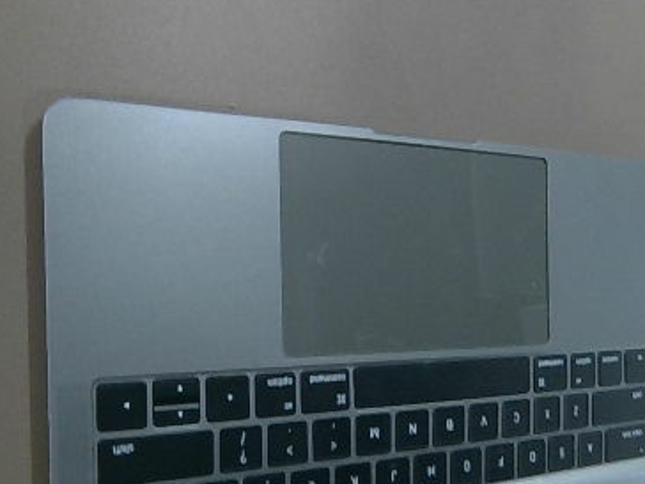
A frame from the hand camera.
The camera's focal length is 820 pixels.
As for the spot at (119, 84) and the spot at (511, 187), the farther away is the spot at (511, 187).
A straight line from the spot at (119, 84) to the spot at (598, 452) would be 10.6 inches long.
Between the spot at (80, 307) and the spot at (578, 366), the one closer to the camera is the spot at (80, 307).
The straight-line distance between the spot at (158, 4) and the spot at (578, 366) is 9.5 inches.
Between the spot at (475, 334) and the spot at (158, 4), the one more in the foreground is the spot at (158, 4).
